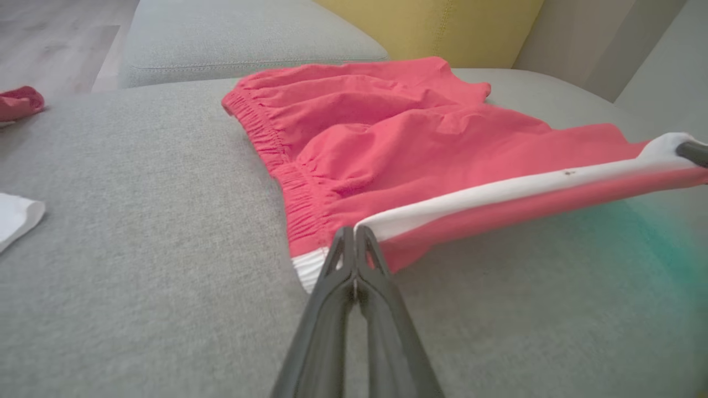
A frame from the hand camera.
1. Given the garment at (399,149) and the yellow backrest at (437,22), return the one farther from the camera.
The farther one is the yellow backrest.
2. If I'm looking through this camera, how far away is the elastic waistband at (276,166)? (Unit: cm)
17.2 centimetres from the camera.
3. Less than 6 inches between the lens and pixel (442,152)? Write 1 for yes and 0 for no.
0
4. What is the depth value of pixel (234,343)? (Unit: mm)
Maybe 126 millimetres.
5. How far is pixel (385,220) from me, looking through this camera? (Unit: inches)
Its depth is about 4.5 inches.
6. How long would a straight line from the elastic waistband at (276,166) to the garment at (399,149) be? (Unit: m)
I'd say 0.080 metres.
